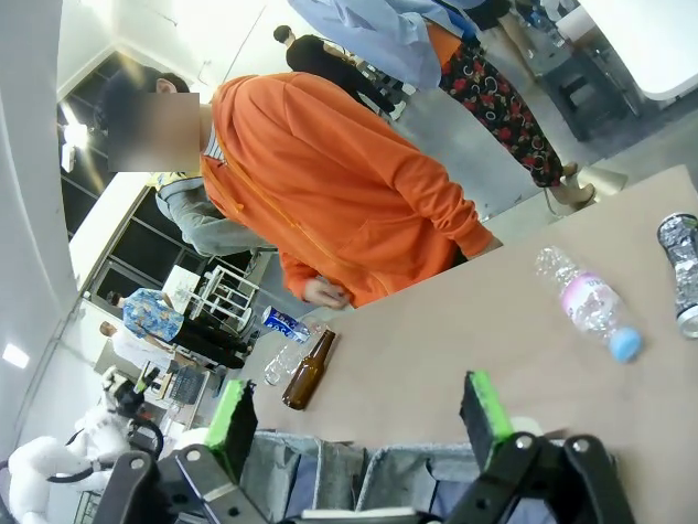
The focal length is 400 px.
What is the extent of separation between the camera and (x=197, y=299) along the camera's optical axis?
5.427 m

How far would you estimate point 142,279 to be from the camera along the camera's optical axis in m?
5.745

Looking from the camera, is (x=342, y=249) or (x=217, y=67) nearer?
(x=342, y=249)

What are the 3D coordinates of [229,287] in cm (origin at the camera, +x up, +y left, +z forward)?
(-38.6, 183.8, 592.8)

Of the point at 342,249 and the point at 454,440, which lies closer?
the point at 454,440

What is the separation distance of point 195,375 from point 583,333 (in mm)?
2370

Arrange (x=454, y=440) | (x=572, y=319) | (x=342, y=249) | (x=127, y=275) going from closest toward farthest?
(x=572, y=319), (x=454, y=440), (x=342, y=249), (x=127, y=275)

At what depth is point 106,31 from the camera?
3.677 meters

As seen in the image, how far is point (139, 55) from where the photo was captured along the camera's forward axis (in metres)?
4.192

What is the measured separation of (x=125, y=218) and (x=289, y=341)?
5.820 metres

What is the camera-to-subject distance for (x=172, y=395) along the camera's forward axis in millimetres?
2295

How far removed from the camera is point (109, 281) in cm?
547.8

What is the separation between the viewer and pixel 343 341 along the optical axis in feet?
2.827

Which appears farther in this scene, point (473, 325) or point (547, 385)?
point (473, 325)

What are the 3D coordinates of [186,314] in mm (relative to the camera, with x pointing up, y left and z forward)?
(-708, 2194, 5033)

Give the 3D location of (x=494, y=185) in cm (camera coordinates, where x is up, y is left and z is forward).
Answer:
(44.3, -84.0, 216.1)

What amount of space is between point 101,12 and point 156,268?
3990 millimetres

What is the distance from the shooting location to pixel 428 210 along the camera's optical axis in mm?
767

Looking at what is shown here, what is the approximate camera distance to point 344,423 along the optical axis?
2.271 feet

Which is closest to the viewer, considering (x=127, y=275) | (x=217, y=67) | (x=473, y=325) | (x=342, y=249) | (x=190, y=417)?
(x=473, y=325)

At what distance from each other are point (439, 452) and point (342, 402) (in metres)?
0.354

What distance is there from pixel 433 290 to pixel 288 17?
3.806 metres

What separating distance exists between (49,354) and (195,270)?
2.810 meters
